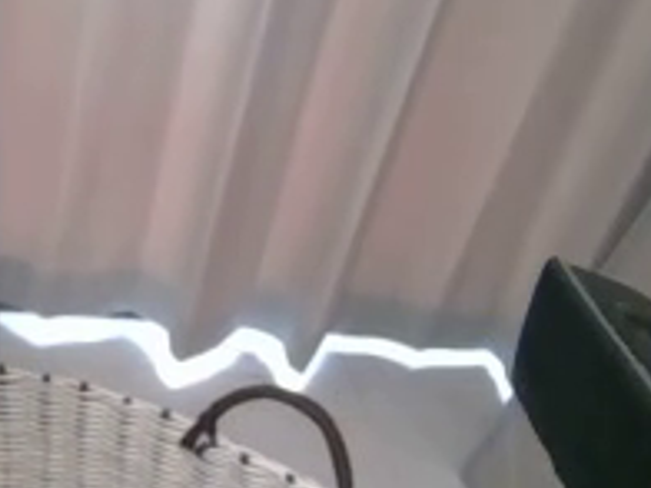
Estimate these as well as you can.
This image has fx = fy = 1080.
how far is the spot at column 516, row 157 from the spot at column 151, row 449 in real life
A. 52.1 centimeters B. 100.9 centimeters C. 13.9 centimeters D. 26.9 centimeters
B
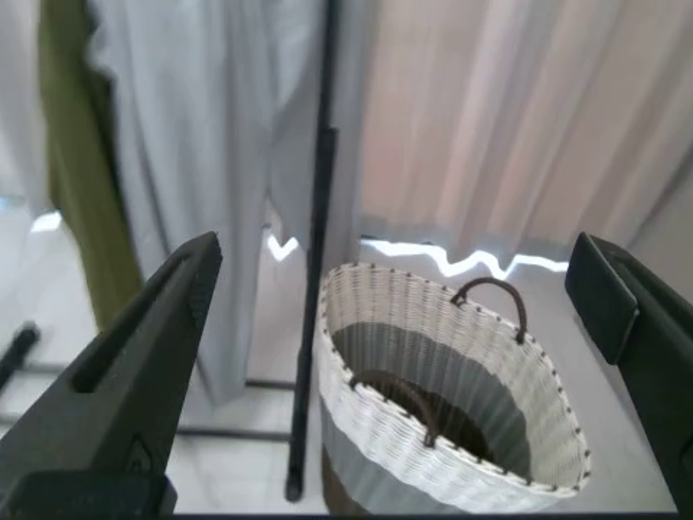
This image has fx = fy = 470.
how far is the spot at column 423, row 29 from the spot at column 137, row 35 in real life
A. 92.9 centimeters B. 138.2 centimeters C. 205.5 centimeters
A
